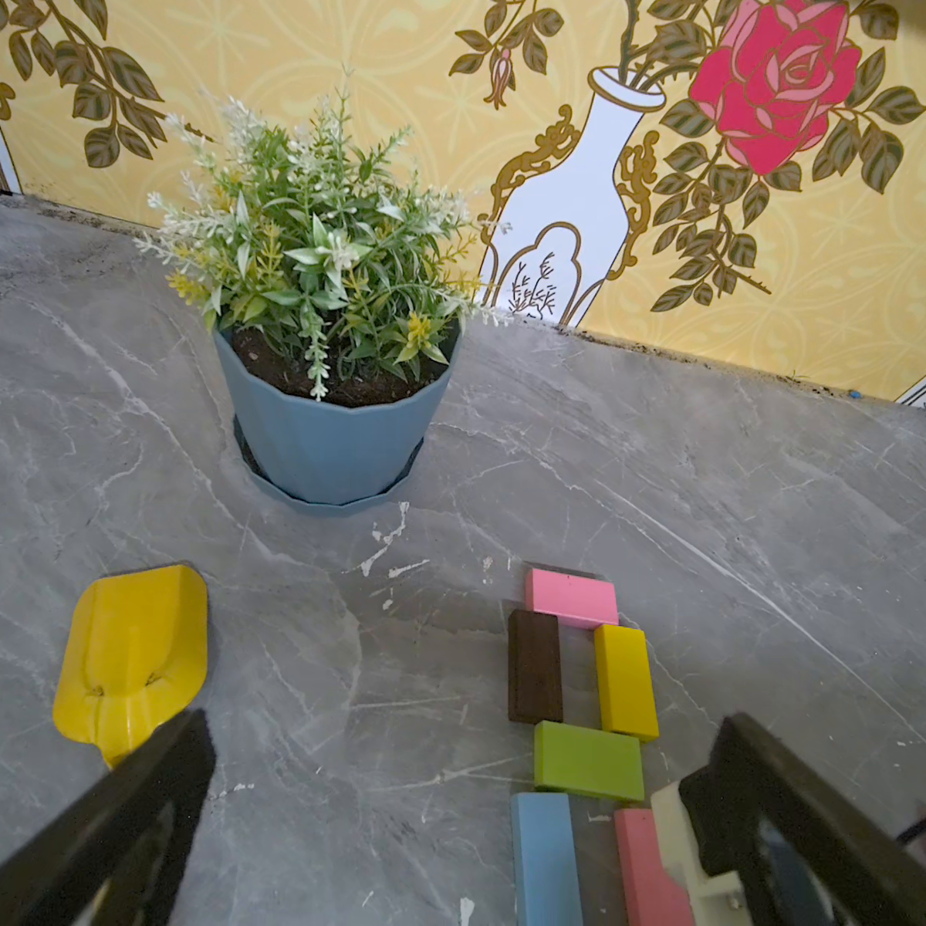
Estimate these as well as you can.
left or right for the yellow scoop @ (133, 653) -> To line up with the yellow scoop @ (133, 653), the gripper must shift left.
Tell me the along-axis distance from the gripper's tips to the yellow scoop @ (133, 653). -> Along the tool axis, the yellow scoop @ (133, 653) sits beyond the tool tip by 12.3 centimeters.
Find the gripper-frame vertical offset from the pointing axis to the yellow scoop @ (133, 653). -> The up/down move of the end effector in its own frame that lines it up with the yellow scoop @ (133, 653) is 11.3 centimeters down.
